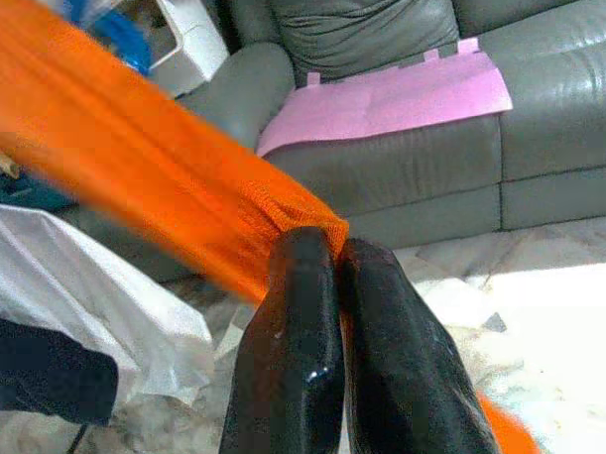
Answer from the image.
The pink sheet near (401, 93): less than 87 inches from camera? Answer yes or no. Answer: Yes.
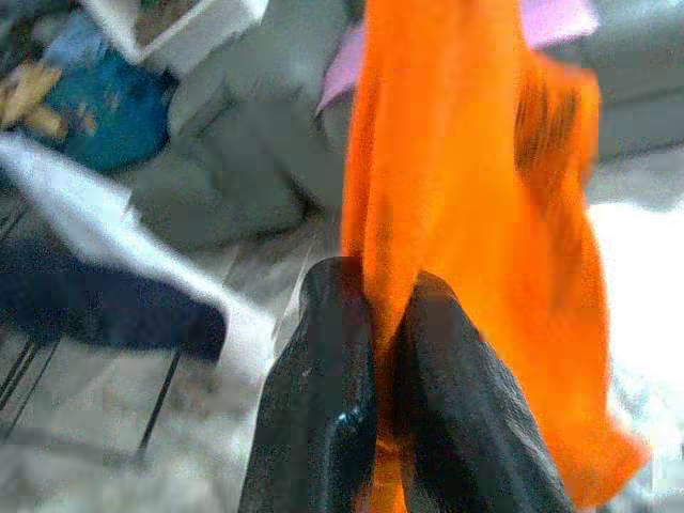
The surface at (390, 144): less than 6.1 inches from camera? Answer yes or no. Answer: Yes.
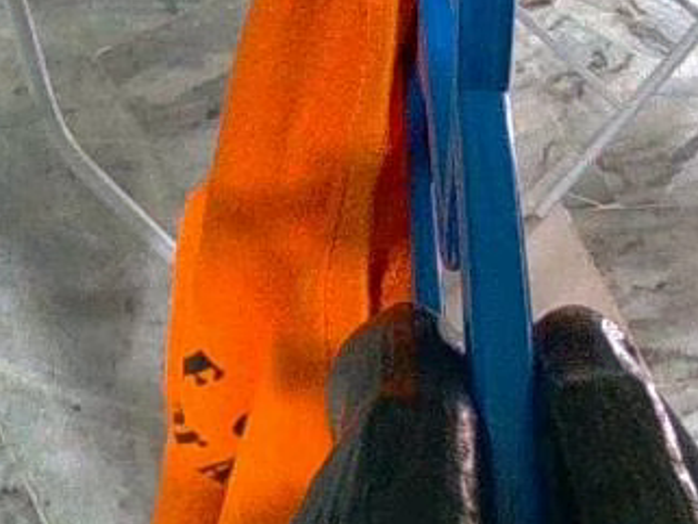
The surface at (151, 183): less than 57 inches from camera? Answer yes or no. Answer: Yes.
